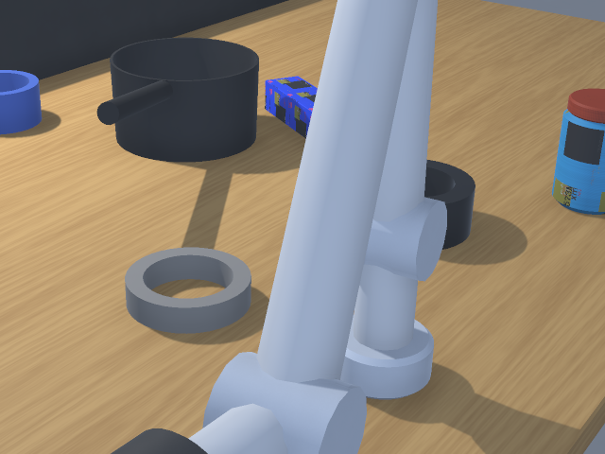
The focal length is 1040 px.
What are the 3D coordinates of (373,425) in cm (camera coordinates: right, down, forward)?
(5.1, 14.0, 73.8)

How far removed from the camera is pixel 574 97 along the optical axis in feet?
3.43

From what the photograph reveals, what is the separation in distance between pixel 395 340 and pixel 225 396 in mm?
266

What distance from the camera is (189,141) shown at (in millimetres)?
1151

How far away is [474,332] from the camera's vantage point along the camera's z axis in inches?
33.66

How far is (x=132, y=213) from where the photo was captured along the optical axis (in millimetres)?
1040

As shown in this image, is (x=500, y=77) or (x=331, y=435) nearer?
(x=331, y=435)

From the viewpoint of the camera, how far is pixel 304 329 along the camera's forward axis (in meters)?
0.52

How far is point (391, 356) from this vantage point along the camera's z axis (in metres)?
0.76

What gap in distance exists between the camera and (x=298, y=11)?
1773 mm

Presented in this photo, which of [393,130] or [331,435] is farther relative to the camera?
[393,130]

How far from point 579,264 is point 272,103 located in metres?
0.48

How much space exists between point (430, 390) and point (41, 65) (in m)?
0.84

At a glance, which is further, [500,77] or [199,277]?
[500,77]

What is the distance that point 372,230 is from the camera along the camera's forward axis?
0.72 m

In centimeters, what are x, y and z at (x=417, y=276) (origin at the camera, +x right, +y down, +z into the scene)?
(7.9, 3.4, 72.1)

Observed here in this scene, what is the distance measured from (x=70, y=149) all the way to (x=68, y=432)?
0.53m
